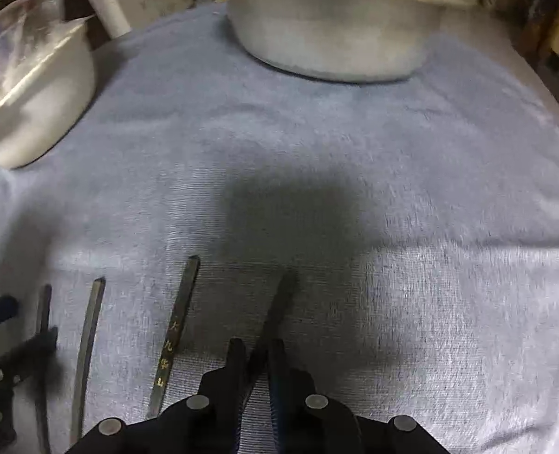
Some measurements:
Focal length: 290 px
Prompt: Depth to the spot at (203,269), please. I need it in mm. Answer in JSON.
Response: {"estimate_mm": 138}

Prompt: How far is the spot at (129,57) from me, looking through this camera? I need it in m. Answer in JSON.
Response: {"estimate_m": 0.263}

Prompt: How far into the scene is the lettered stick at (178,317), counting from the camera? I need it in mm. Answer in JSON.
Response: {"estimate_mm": 127}

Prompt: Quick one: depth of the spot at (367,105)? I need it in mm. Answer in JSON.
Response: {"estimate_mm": 186}

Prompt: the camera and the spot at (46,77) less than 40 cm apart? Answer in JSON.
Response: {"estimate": true}

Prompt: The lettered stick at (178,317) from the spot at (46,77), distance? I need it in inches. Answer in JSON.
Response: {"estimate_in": 9.1}

